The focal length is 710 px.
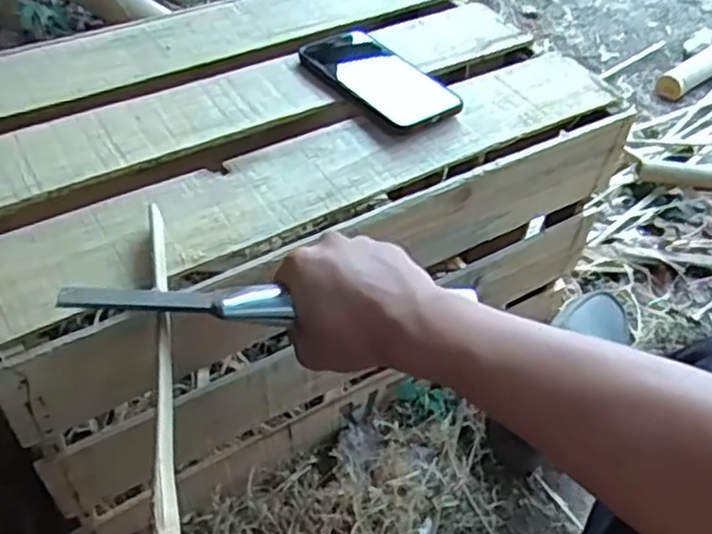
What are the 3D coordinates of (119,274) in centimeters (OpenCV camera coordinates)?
(-16.3, 0.5, 49.0)

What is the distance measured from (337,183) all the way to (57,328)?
235mm

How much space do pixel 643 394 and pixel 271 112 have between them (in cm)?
41.2

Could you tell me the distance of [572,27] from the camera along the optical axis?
1587 millimetres

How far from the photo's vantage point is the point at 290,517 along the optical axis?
69.8cm

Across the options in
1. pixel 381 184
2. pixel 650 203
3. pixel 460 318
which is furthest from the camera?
pixel 650 203

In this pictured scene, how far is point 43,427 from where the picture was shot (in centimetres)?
49.9

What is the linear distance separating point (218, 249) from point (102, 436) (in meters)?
0.188

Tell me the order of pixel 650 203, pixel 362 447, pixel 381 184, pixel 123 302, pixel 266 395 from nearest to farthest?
pixel 123 302 → pixel 381 184 → pixel 266 395 → pixel 362 447 → pixel 650 203

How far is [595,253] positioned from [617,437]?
2.421 feet

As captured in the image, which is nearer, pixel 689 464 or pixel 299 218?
pixel 689 464

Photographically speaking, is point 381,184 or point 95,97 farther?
point 95,97

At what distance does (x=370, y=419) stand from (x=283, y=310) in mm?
353

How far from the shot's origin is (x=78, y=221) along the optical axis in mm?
519

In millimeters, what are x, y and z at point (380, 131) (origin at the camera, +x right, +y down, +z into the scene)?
(21, -117, 613)

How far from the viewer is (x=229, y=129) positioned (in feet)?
1.992

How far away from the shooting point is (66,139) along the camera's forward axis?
23.01 inches

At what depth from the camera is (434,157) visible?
60.1 cm

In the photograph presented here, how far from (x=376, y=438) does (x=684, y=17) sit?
4.528 feet

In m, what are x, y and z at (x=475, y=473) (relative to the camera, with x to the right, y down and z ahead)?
(0.132, 0.229, 0.787)

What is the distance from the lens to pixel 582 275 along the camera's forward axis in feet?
3.264

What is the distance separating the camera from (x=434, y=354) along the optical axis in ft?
1.302
